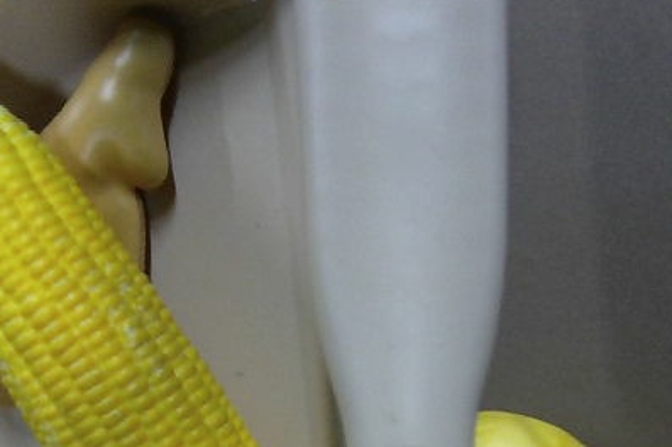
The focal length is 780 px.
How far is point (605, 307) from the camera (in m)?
0.230
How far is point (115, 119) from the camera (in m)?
0.236
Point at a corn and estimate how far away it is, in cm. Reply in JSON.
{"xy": [119, 398], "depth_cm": 22.0}
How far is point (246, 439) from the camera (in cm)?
24.2
